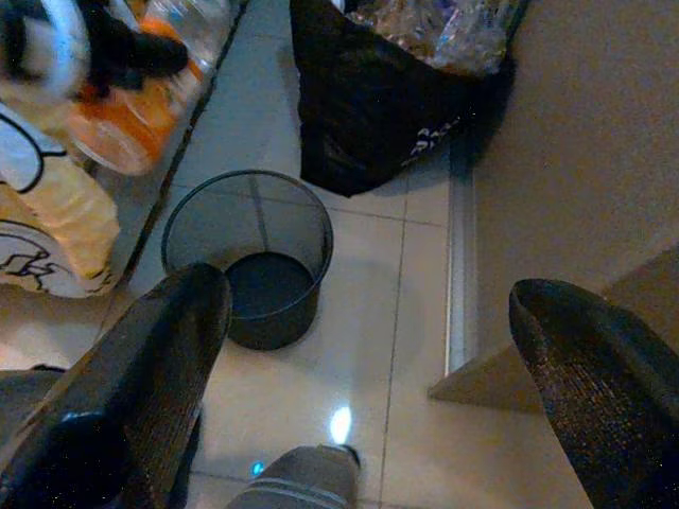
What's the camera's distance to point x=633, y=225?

15.8 inches.

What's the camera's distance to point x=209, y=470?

26.9 inches.

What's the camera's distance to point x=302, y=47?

33.5 inches.

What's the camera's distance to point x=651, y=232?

14.6 inches.

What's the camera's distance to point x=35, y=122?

18.5 inches.

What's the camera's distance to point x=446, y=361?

31.1 inches.

